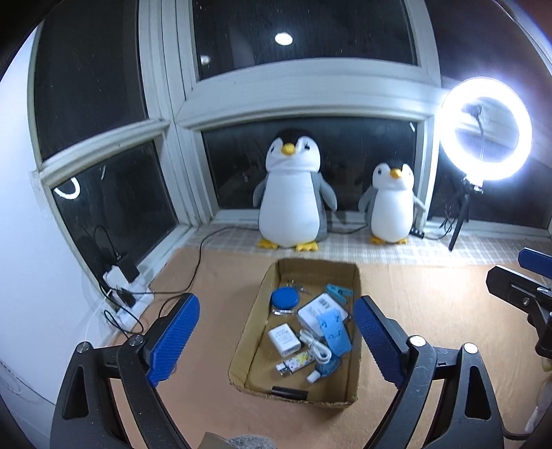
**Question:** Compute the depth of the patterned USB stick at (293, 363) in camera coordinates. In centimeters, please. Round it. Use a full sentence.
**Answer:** Relative to the camera, the patterned USB stick at (293, 363) sits at a depth of 28 cm.

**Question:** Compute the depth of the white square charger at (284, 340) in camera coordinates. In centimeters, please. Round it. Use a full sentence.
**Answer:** Relative to the camera, the white square charger at (284, 340) sits at a depth of 31 cm.

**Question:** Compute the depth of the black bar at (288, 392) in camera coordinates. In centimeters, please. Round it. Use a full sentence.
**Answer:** Relative to the camera, the black bar at (288, 392) sits at a depth of 24 cm.

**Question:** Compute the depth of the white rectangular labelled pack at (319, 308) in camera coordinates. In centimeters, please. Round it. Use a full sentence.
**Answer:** Relative to the camera, the white rectangular labelled pack at (319, 308) sits at a depth of 35 cm.

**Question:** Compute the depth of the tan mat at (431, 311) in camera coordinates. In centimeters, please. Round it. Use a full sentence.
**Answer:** Relative to the camera, the tan mat at (431, 311) sits at a depth of 32 cm.

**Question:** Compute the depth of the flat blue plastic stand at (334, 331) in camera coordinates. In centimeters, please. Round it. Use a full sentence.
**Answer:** Relative to the camera, the flat blue plastic stand at (334, 331) sits at a depth of 31 cm.

